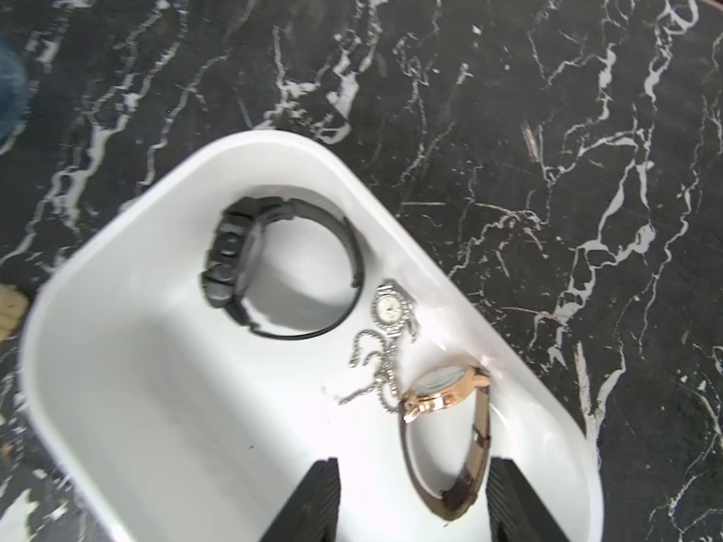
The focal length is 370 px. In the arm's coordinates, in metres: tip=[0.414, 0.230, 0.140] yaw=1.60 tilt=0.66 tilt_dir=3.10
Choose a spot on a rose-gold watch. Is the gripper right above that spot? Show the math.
Rose-gold watch: pixel (447, 385)
Where the gripper would land: (407, 408)
Gap right in the picture ~ 0.020 m
Gap up in the picture ~ 0.011 m
Picture right, in the arm's axes = (cos(yaw), sin(yaw)) = (cos(1.60), sin(1.60)) = (-0.029, 1.000)
Picture up, in the arm's axes = (-sin(yaw), cos(yaw)) = (-1.000, -0.029)
Move = gap right * picture right + gap up * picture up = 0.020 * (-0.029, 1.000) + 0.011 * (-1.000, -0.029) = (-0.012, 0.020) m
Target = tip + move = (0.414, 0.230) + (-0.012, 0.020) = (0.402, 0.250) m
Length of the move = sqrt((-0.012)**2 + 0.020**2) = 0.023 m
Lined up (within 0.02 m)? 0.023 >= 0.02, so no
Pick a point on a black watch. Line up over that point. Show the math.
Black watch: pixel (227, 278)
Where the gripper would land: (407, 408)
Gap right in the picture ~ -0.090 m
Gap up in the picture ~ 0.061 m
Picture right, in the arm's axes = (cos(yaw), sin(yaw)) = (cos(1.60), sin(1.60)) = (-0.029, 1.000)
Picture up, in the arm's axes = (-sin(yaw), cos(yaw)) = (-1.000, -0.029)
Move = gap right * picture right + gap up * picture up = -0.090 * (-0.029, 1.000) + 0.061 * (-1.000, -0.029) = (-0.058, -0.092) m
Target = tip + move = (0.414, 0.230) + (-0.058, -0.092) = (0.356, 0.138) m
Length of the move = sqrt((-0.058)**2 + (-0.092)**2) = 0.109 m
Lined up before the move (within 0.02 m)? 0.109 >= 0.02, so no
